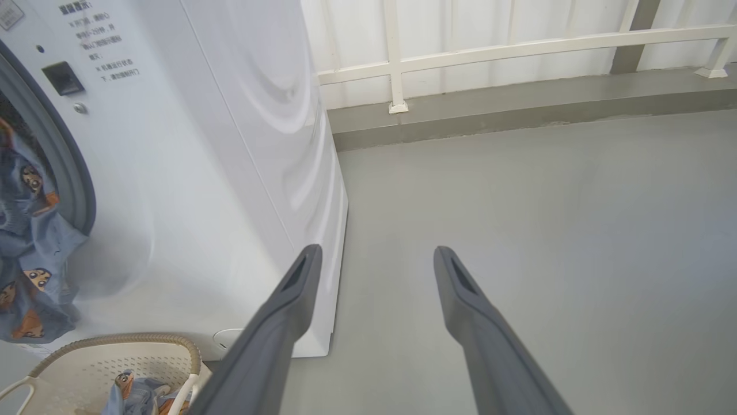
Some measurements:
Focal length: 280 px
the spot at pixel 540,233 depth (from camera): 0.585 meters
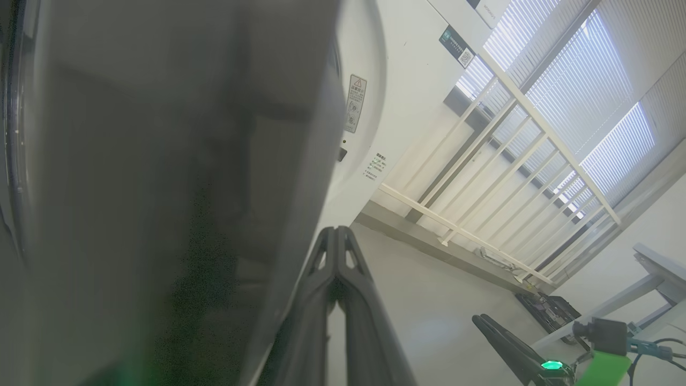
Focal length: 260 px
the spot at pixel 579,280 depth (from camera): 1.908 meters
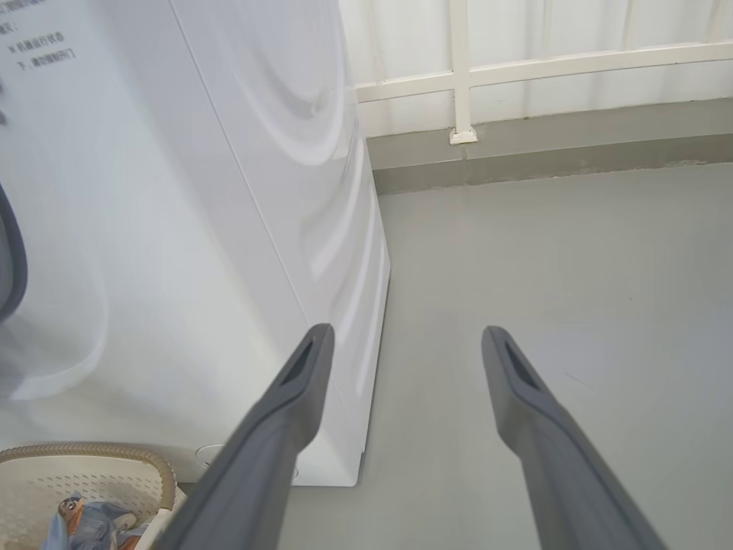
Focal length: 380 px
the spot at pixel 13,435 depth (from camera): 0.423 meters
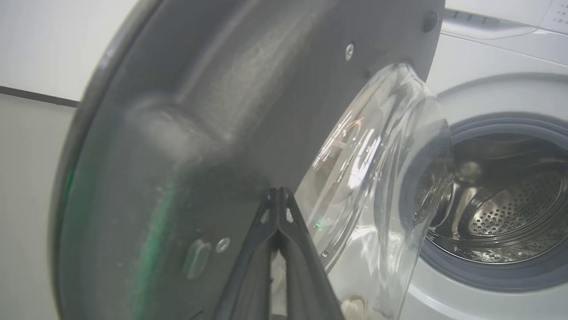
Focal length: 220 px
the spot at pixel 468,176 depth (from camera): 0.408 meters
